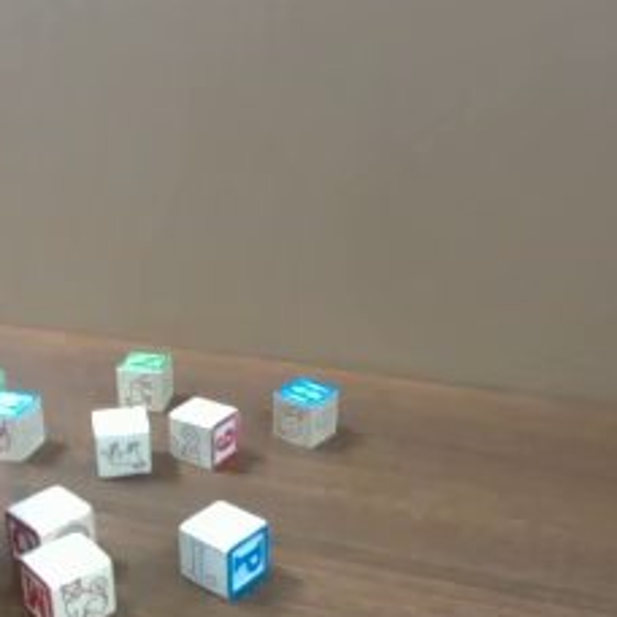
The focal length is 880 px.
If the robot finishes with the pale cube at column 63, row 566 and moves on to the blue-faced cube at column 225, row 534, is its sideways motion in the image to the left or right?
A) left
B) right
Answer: B
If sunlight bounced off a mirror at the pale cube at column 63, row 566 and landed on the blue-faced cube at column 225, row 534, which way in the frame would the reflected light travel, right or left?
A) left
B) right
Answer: B
